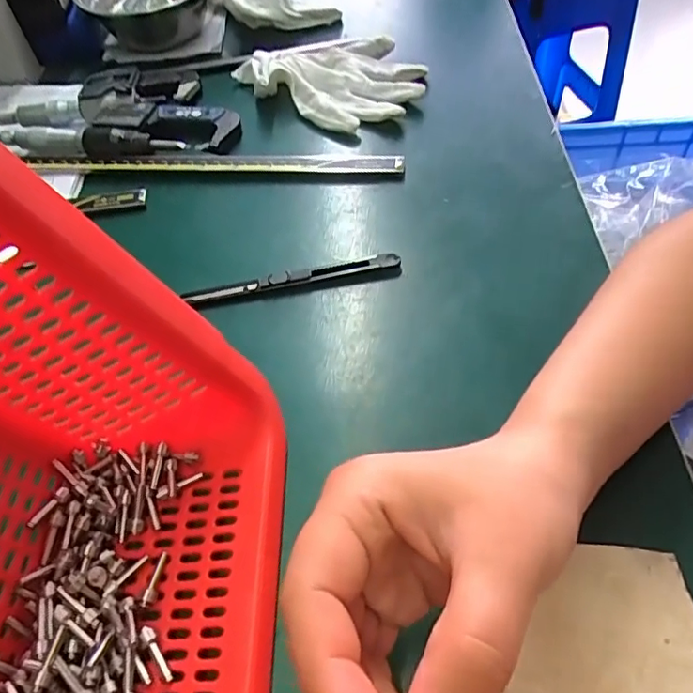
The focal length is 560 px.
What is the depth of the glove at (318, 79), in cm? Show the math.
Endpoints: (253, 92), (428, 71)
Actual size ≈ 14.5 cm
Size in the image = √((428 − 253)² + (92 − 71)²) = 176 px
Depth = focal length × actual size / size in the image = 560 × 14.5 / 176 = 46.1 cm
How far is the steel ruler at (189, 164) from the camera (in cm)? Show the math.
Endpoints: (27, 164), (404, 164)
Actual size ≈ 27.7 cm
Size in the image = 404 − 27 = 377 px
Depth = focal length × actual size / size in the image = 560 × 27.7 / 377 = 41.1 cm
